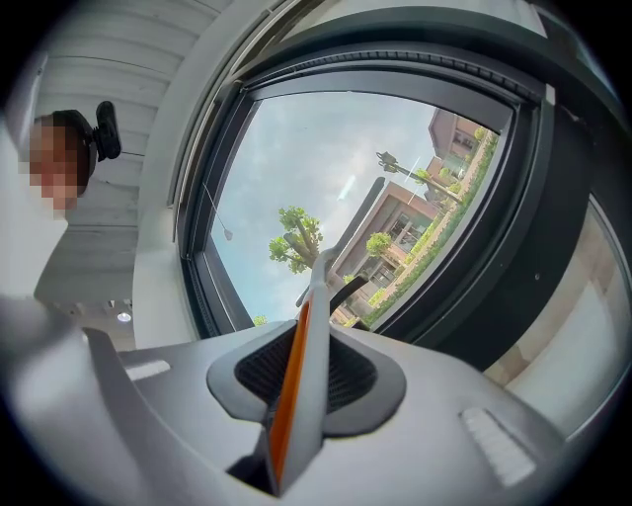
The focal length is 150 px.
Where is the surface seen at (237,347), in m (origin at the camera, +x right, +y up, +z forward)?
(-0.038, -0.049, 0.062)

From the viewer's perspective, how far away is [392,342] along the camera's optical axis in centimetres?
6.8

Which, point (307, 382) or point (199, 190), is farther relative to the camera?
point (199, 190)

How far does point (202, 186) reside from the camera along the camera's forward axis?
50.0cm

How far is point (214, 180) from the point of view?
517 millimetres

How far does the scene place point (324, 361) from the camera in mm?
72

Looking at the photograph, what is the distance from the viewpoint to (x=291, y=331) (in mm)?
94

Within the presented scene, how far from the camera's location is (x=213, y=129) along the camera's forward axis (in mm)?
416

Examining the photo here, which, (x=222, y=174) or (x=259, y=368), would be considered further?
(x=222, y=174)

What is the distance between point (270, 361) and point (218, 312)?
58.1 cm

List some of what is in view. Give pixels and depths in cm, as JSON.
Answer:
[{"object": "shaft", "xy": [302, 376], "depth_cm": 6.4}]

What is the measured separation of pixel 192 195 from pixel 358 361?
0.760 metres

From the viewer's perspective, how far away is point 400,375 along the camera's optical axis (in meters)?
0.044

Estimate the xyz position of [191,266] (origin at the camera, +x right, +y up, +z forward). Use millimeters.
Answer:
(-591, -85, 602)

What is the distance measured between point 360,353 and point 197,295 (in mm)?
696

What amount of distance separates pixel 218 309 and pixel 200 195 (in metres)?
0.472

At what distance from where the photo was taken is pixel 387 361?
0.054 metres

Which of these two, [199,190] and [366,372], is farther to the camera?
[199,190]
